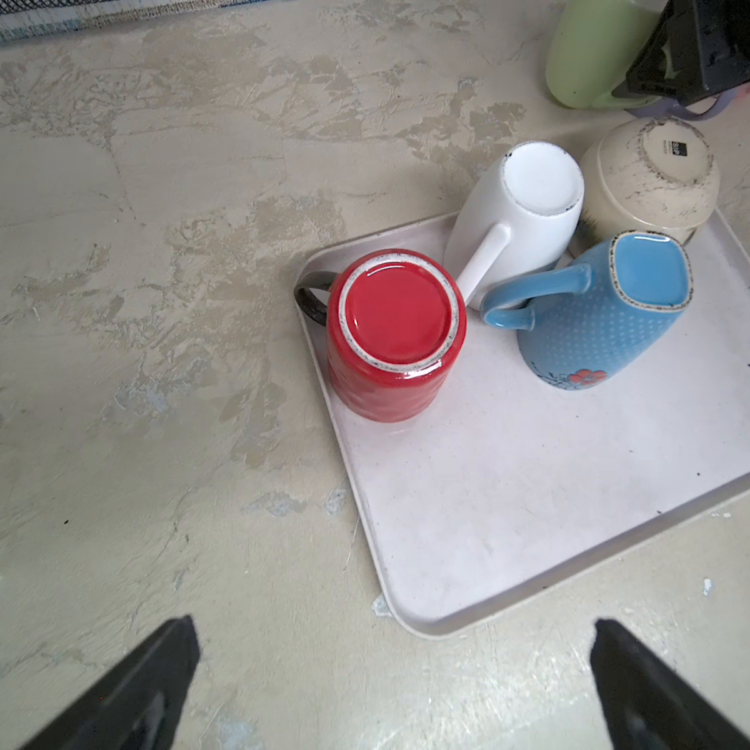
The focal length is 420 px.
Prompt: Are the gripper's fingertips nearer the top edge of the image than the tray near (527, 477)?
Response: no

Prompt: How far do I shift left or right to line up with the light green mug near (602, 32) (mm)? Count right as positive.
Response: 170

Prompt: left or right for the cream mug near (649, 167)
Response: right

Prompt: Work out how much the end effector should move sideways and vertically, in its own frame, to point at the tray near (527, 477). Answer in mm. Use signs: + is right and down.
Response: [92, 114]

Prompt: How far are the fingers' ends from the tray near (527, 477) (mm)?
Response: 224

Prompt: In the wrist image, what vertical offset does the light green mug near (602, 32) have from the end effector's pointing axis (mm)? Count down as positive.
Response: -160

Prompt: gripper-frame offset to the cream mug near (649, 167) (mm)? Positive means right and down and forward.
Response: [167, -71, 241]

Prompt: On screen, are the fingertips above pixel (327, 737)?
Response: yes

